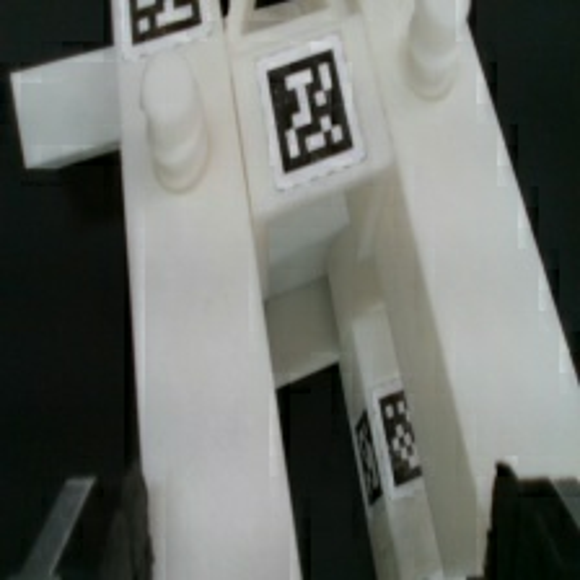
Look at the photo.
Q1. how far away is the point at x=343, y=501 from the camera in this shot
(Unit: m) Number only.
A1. 0.226

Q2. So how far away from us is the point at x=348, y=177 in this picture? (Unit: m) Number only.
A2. 0.130

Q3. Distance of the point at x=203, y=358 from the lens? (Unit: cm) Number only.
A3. 11.3

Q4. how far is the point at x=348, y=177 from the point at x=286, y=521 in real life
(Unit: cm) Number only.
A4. 6.2

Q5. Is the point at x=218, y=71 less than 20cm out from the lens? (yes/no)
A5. Yes.

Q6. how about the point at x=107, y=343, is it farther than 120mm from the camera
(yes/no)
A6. Yes.

